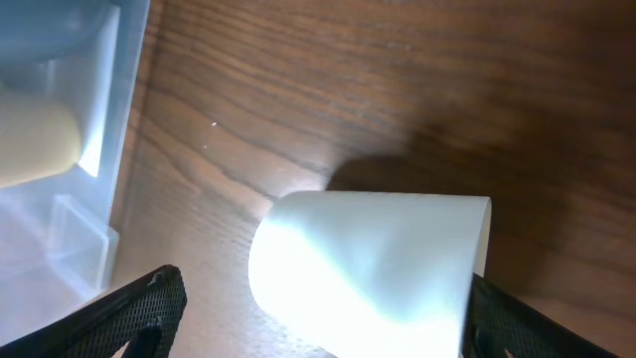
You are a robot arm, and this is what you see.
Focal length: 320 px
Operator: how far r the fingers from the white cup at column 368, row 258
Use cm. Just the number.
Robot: 2.1
